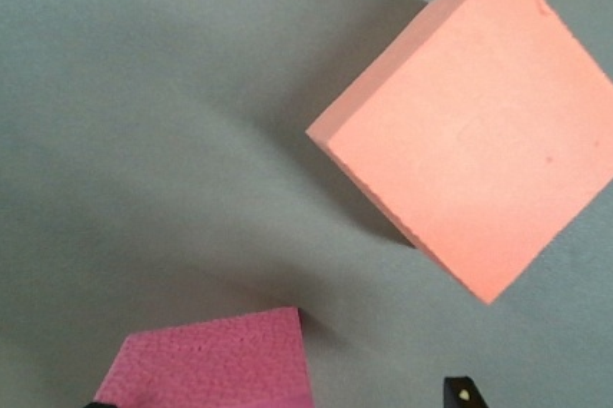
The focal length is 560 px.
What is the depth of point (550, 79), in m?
0.136
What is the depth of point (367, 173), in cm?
13.5
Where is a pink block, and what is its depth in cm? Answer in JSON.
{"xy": [211, 397], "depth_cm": 14.5}
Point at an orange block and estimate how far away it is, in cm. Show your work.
Position in the image: (484, 128)
Edge pixels: (393, 220), (574, 39)
Size in the image = √((574 - 393)² + (220 - 39)²) = 256 px
Actual size ≈ 6.3 cm
Depth = focal length × actual size / size in the image = 560 × 6.3 / 256 = 13.8 cm
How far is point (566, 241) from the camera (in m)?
0.208
